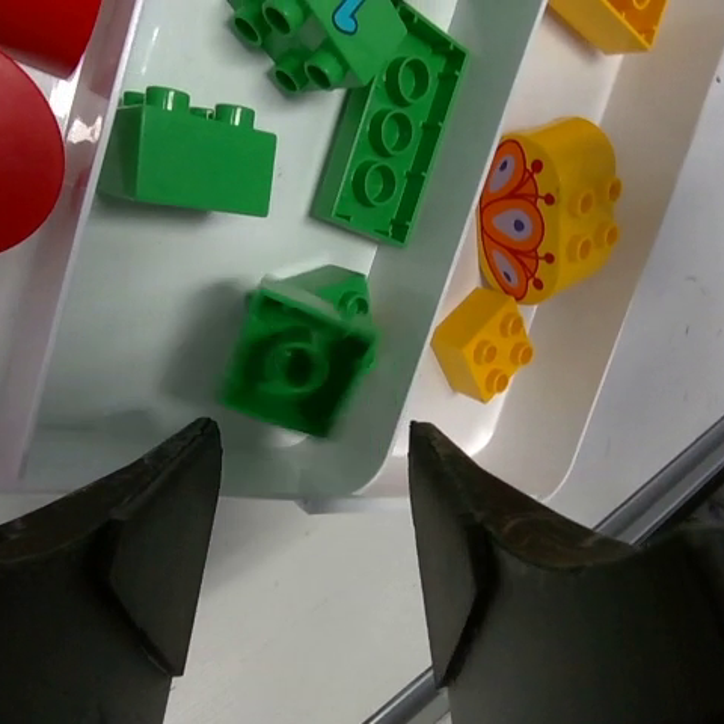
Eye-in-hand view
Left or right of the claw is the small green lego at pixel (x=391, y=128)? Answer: right
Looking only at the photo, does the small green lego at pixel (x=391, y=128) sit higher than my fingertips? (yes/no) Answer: Yes
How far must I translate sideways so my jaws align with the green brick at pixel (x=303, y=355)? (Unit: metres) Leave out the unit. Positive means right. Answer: -0.004
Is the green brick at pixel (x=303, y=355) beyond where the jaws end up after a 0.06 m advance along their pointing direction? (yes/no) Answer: No
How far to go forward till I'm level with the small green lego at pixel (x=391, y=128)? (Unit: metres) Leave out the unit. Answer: 0.092
